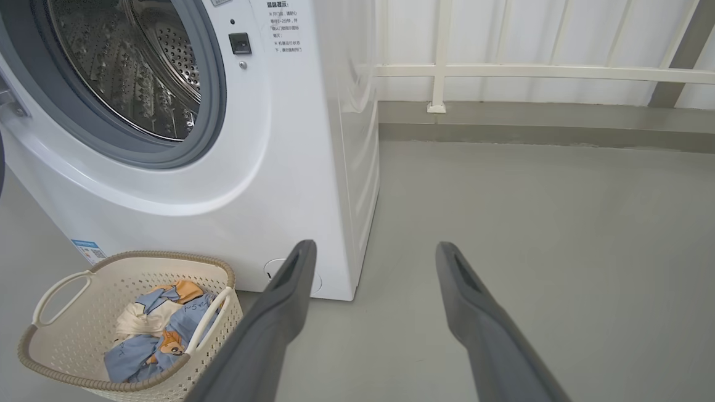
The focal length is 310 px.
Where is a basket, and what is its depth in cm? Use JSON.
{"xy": [66, 343], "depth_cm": 45.7}
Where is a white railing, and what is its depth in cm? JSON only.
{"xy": [442, 69], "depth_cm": 107.5}
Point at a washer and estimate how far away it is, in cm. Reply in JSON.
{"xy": [179, 90], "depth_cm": 67.5}
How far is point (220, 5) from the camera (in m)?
0.31
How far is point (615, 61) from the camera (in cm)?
100.8
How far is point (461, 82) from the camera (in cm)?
120.2
